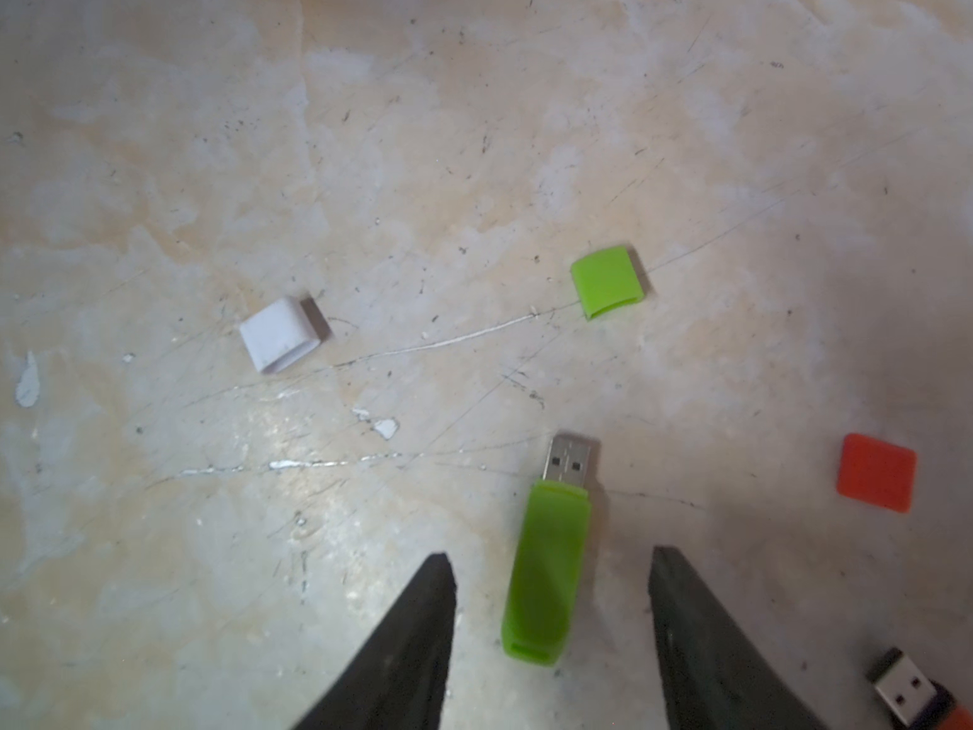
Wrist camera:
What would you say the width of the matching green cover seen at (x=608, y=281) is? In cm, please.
1.9 centimetres

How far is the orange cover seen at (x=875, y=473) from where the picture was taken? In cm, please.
12.2 centimetres

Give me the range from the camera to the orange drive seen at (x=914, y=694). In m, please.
0.113 metres

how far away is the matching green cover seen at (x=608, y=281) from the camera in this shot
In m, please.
0.131 metres

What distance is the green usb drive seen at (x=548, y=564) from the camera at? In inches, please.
4.7 inches

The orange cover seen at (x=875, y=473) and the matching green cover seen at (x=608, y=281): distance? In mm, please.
93 millimetres

